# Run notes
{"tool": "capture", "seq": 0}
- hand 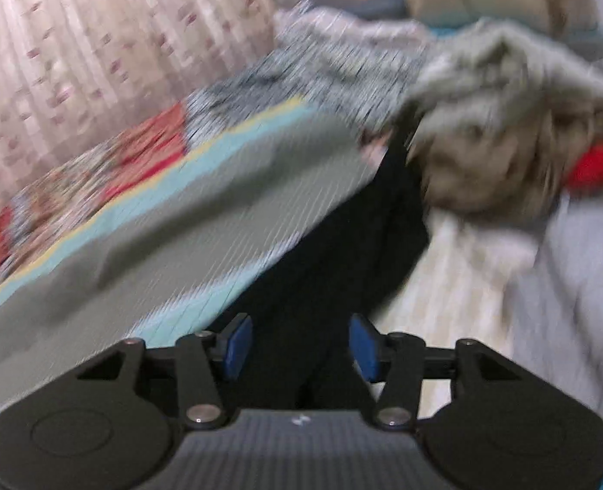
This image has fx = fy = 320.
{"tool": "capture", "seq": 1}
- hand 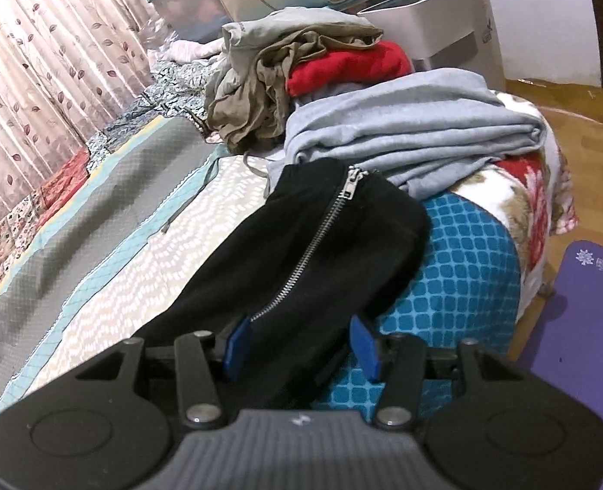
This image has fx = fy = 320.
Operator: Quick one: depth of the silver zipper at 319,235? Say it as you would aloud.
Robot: Nine inches
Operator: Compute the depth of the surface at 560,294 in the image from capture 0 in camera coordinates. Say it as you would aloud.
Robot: Seven inches
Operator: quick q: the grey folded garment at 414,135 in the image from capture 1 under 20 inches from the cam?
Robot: Yes
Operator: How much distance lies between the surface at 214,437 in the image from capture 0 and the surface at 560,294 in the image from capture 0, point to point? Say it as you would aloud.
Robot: Ten inches
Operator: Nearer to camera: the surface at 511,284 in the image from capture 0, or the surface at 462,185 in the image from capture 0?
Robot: The surface at 511,284 in the image from capture 0
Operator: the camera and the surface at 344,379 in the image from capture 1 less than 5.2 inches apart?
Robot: No
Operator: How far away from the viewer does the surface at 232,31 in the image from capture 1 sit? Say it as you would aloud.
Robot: Thirteen inches
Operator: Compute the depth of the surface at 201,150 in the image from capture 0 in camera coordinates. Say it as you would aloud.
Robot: Twenty-one inches
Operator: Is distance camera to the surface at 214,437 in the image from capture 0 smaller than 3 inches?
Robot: Yes
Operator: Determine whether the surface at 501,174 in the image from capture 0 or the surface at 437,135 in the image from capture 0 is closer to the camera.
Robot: The surface at 501,174 in the image from capture 0
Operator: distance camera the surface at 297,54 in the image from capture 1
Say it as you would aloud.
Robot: Fourteen inches
